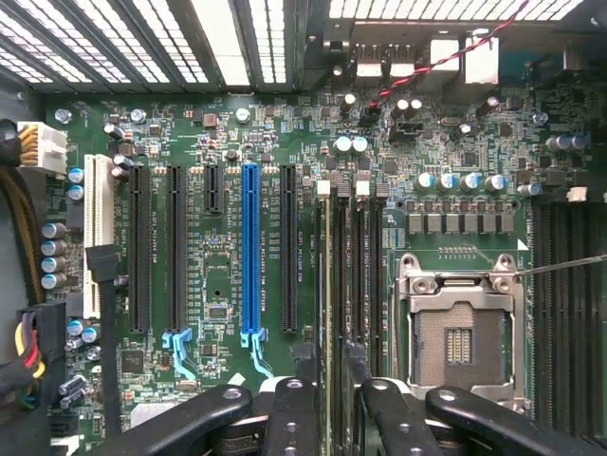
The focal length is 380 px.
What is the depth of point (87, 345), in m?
0.205
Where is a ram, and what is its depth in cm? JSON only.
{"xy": [327, 284], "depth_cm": 20.6}
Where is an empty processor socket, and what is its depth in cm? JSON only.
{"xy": [459, 333], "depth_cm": 20.7}
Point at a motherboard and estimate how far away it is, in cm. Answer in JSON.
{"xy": [219, 284], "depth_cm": 20.7}
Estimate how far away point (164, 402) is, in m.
0.205
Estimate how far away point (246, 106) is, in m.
0.209
